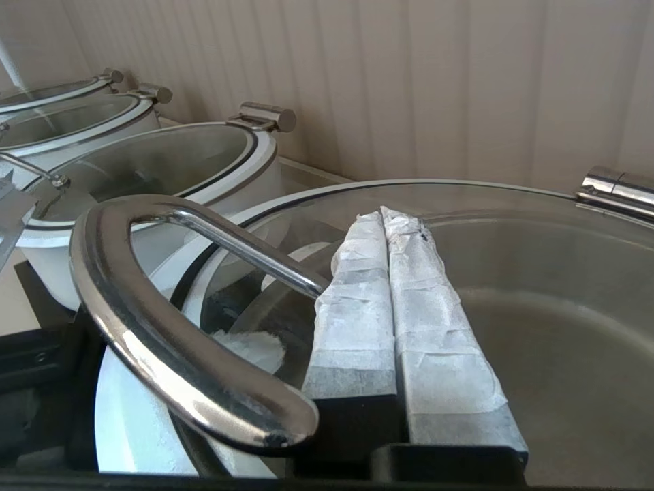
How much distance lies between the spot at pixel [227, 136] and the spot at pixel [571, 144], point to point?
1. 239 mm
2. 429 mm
2
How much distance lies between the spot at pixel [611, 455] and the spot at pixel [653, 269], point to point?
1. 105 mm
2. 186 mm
1
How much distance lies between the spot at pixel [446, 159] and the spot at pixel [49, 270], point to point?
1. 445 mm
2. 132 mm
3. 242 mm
1
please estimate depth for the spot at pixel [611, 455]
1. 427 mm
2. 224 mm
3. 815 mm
2
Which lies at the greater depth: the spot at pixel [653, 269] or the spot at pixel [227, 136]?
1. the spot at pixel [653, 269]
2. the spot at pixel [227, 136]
2
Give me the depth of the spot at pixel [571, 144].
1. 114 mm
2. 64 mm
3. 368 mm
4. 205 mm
3
